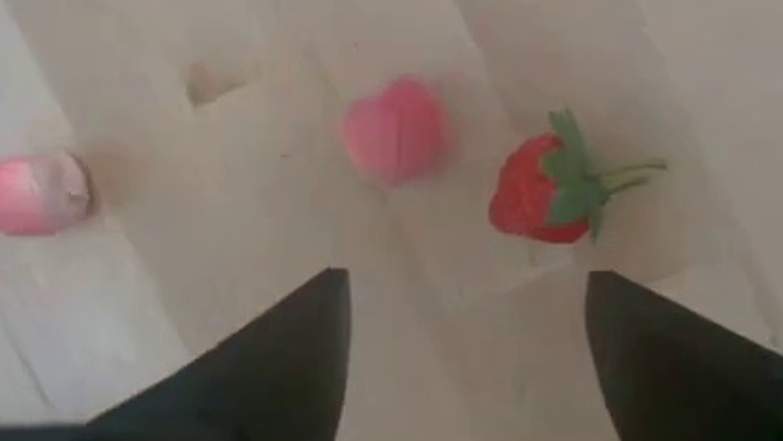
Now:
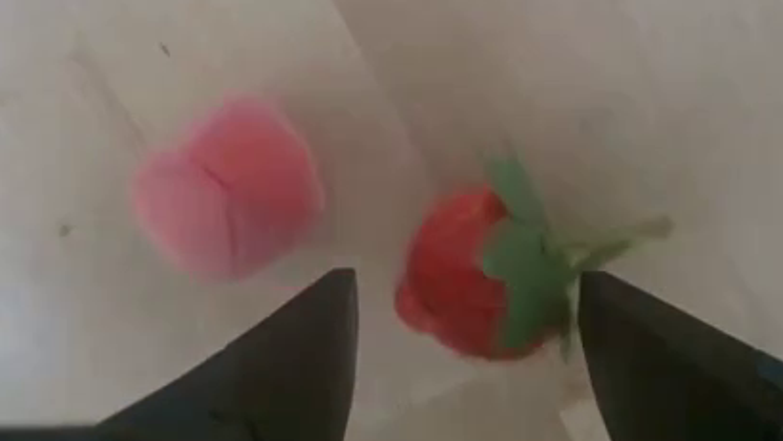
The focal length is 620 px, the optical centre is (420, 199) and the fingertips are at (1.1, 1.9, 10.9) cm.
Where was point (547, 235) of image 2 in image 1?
[588, 167]
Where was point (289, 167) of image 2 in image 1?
[429, 120]
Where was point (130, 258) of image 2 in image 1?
[327, 174]
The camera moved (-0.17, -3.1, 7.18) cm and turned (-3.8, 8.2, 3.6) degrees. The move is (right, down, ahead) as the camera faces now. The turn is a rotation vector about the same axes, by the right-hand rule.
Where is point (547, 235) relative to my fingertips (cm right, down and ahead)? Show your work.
Match in image 1: (588, 167)
Lens distortion: small
With the camera's turn undone = (588, 167) rotated by (3.8, -8.2, -3.6) degrees = (493, 119)
Shift in y = 119 − 235 = -116 px
Pixels from centre = 119 − 199 = -80 px
Depth = (focal length × move down − pixels from centre × move ahead) ÷ shift = (620 × (-3.1) − (-80) × 7.18) ÷ (-116) = (-1922 − (-574.4)) ÷ (-116) = -1347.6 ÷ (-116) = 11.6 cm
Right of the camera = (x − centre x) × depth ÷ focal length = (547 − 420) × 11.6 ÷ 620 = 2.4 cm
Down from the camera = (y − centre y) × depth ÷ focal length = (235 − 199) × 11.6 ÷ 620 = 0.7 cm
From the fingertips = (right, down, depth) − fingertips = (2.4, 0.7, 11.6) − (1.1, 1.9, 10.9) = (1.3, -1.2, 0.7) cm
Between the fingers? maybe
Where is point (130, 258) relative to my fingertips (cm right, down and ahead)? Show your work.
Match in image 1: (327, 174)
Lens distortion: small
With the camera's turn undone = (327, 174) rotated by (3.8, -8.2, -3.6) degrees = (230, 140)
Shift in y = 140 − 258 = -118 px
Pixels from centre = 140 − 199 = -59 px
Depth = (focal length × move down − pixels from centre × move ahead) ÷ shift = (620 × (-3.1) − (-59) × 7.18) ÷ (-118) = (-1922 − (-423.62)) ÷ (-118) = -1498.38 ÷ (-118) = 12.7 cm
Right of the camera = (x − centre x) × depth ÷ focal length = (130 − 420) × 12.7 ÷ 620 = -5.9 cm
Down from the camera = (y − centre y) × depth ÷ focal length = (258 − 199) × 12.7 ÷ 620 = 1.2 cm
From the fingertips = (right, down, depth) − fingertips = (-5.9, 1.2, 12.7) − (1.1, 1.9, 10.9) = (-7.0, -0.7, 1.8) cm
Between the fingers? no
